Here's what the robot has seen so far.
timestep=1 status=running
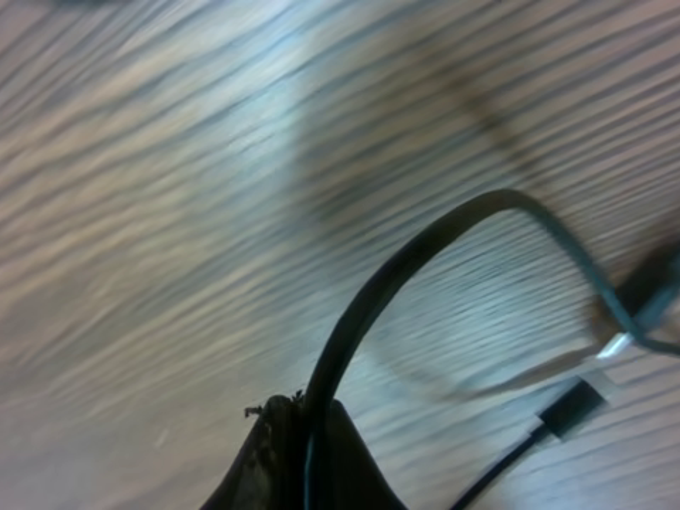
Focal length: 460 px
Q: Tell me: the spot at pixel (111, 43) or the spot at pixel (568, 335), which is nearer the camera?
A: the spot at pixel (111, 43)
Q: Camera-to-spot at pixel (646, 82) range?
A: 13.8 cm
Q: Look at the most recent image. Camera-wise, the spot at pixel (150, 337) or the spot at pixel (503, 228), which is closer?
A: the spot at pixel (503, 228)
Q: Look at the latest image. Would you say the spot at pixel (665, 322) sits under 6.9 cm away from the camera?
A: nope
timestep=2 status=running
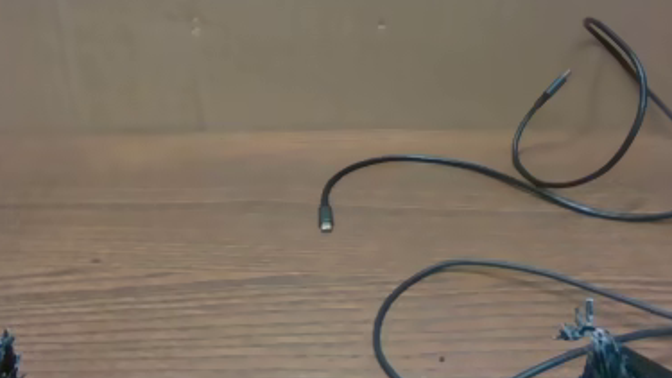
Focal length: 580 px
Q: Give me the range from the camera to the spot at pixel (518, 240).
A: 44.2 cm
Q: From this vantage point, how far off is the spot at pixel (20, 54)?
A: 60.8 cm
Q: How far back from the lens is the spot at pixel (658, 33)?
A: 56.4 cm
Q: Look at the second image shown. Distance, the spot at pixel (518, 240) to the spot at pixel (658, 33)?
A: 28.3 cm
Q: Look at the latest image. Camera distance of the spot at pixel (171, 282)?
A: 40.4 cm
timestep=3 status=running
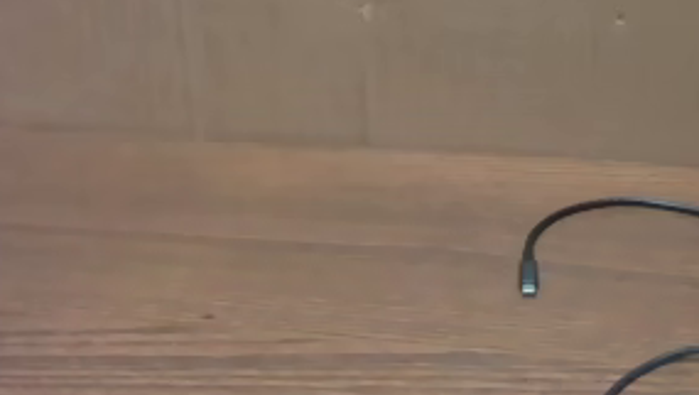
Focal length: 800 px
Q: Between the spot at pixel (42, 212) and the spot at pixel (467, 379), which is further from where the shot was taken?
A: the spot at pixel (42, 212)
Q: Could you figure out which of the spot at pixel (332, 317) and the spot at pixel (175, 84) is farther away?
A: the spot at pixel (175, 84)
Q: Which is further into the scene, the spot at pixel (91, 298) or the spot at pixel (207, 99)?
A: the spot at pixel (207, 99)
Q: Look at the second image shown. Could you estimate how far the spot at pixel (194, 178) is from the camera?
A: 53.8 cm
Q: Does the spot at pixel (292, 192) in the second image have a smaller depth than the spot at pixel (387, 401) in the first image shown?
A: nope
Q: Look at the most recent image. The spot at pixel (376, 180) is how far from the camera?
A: 59.7 cm
